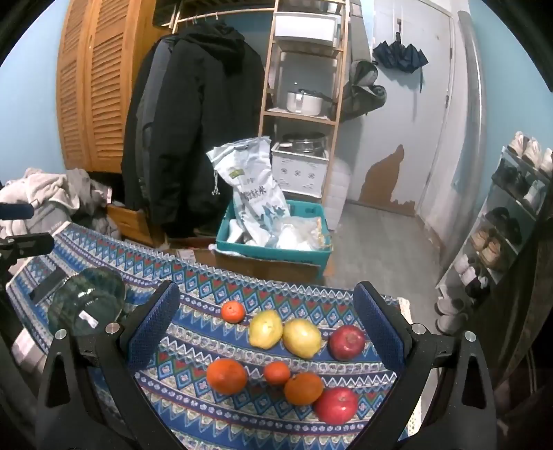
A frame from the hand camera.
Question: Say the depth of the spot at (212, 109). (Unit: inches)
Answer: 23.9 in

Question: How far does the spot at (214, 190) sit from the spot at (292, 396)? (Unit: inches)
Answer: 23.2 in

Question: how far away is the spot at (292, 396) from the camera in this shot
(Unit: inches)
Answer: 9.9 in

